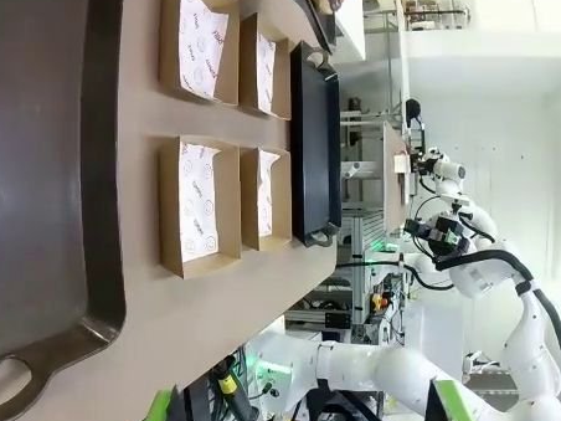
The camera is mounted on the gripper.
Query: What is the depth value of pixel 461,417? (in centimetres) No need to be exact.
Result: Maybe 10 cm.
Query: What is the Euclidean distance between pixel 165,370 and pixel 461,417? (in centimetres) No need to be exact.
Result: It comes to 40 cm.
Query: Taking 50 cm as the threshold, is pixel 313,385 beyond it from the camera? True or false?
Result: true
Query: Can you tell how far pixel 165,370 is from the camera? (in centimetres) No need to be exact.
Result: It's roughly 44 cm from the lens.
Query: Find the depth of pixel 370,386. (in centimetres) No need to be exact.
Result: About 94 cm.
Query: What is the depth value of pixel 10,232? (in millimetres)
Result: Looks like 271 mm.
